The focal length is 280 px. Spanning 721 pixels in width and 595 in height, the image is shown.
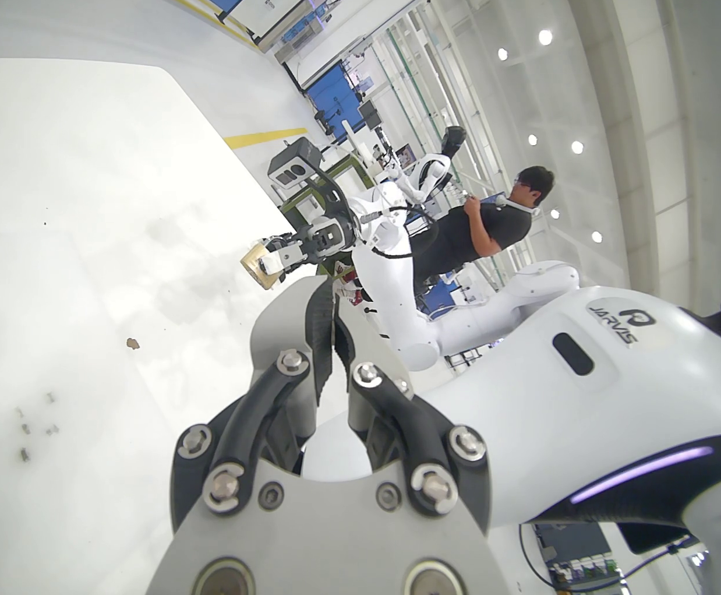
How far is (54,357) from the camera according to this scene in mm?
207

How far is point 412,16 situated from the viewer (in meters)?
4.677

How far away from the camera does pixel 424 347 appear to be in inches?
23.55

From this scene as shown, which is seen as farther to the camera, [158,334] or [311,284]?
[158,334]

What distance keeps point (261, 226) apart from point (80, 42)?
1.743 meters

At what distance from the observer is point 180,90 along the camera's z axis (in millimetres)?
578

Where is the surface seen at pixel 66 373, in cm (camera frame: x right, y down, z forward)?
(-25.8, 6.7, 21.0)

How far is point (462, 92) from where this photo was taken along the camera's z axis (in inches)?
197.88

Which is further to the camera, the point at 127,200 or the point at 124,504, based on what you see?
the point at 127,200

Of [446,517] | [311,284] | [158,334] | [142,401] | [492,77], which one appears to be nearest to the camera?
[446,517]

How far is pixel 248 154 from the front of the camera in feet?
7.633

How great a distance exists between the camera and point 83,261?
26.2 centimetres

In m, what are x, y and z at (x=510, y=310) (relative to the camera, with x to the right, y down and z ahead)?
(0.298, 0.027, 0.572)

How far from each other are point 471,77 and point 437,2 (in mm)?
1318

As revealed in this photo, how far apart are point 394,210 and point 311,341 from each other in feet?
1.226

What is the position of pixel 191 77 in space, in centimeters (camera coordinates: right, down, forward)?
(-133.4, -175.6, 203.1)

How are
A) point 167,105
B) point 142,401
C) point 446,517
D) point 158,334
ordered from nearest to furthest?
point 446,517, point 142,401, point 158,334, point 167,105

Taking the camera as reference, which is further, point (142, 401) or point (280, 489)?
point (142, 401)

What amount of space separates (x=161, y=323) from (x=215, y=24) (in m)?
4.642

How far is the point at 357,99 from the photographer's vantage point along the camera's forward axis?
16.233 feet

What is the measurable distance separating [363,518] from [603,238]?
6131 mm

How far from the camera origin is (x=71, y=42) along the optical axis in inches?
43.20

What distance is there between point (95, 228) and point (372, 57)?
6.401 meters
